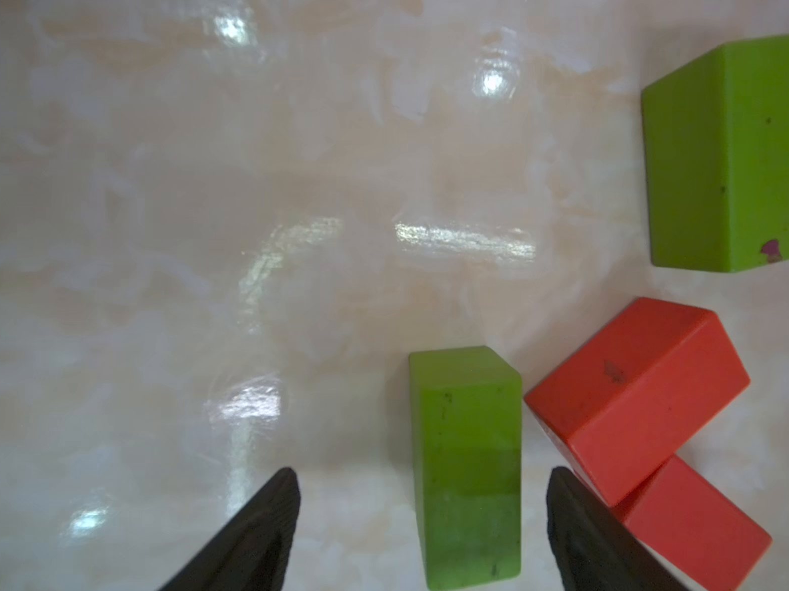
Q: How far must the fingertips go to be at the green brick near (466, 467) (inches)? Use a full sentence.
A: From the end effector fingertips to the green brick near (466, 467) it is 0.5 inches.
